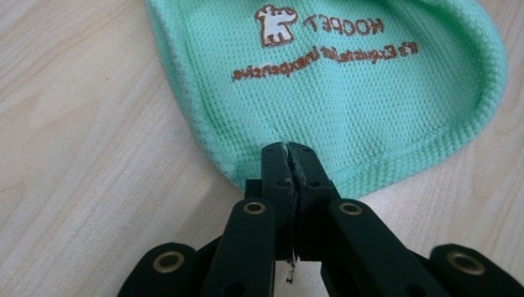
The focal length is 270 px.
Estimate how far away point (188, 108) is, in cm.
11.0
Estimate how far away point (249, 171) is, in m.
0.095
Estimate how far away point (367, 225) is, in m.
0.063
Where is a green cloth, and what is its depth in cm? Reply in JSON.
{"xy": [366, 79], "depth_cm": 12.9}
